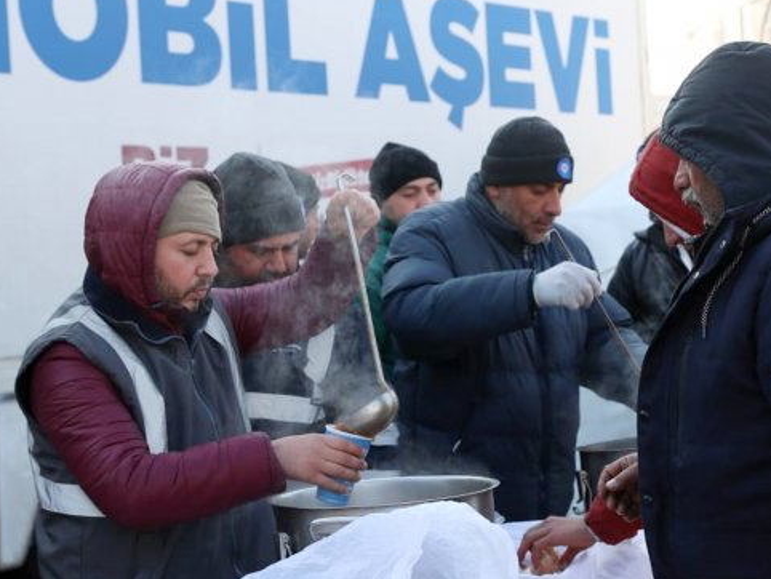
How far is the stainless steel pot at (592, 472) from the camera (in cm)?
265.2
